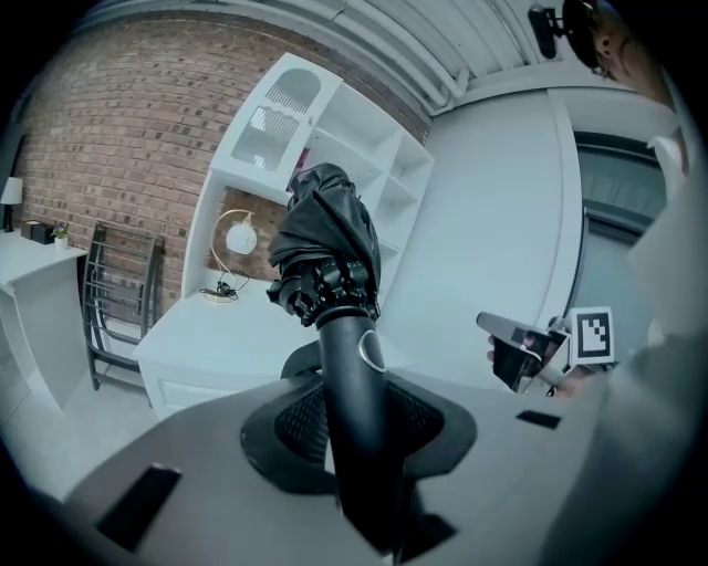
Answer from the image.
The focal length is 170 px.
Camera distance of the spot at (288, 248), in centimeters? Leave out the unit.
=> 10
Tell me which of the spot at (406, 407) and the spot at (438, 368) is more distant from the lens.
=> spot at (438, 368)
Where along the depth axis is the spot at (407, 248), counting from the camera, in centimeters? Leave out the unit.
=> 115
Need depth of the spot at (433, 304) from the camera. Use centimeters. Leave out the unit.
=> 90
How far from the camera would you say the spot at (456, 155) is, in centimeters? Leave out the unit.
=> 90
